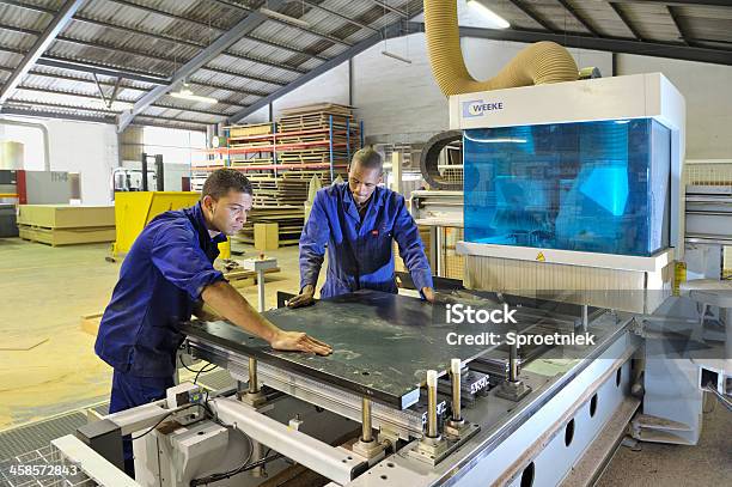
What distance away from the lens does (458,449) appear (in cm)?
117

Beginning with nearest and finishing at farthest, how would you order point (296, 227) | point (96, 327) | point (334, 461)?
point (334, 461) < point (96, 327) < point (296, 227)

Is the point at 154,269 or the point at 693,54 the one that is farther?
the point at 693,54

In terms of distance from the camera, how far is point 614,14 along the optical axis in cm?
891

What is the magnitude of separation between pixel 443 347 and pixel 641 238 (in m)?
0.91

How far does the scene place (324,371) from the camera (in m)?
1.28

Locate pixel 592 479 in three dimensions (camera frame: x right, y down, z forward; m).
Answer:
(0.84, 0.88, 1.96)

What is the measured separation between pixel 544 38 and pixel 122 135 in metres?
12.0

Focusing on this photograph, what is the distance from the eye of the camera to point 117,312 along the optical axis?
1.88m

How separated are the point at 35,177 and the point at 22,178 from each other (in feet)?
1.12

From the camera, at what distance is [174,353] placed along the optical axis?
6.40 ft

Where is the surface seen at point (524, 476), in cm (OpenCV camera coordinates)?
(48, 71, 161)

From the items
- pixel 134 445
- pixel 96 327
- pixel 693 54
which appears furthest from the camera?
pixel 693 54

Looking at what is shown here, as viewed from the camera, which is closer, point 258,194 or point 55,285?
point 55,285

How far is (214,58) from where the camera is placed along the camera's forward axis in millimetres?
12914

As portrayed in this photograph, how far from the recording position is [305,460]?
1236 millimetres

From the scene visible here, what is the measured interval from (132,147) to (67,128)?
1.74 metres

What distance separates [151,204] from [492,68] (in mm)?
8509

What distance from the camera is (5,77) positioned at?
39.4ft

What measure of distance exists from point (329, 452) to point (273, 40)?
13.4 m

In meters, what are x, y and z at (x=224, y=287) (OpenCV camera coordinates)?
(-0.42, 0.13, 1.56)

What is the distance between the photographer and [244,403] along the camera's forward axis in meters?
1.52

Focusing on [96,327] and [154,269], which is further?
[96,327]
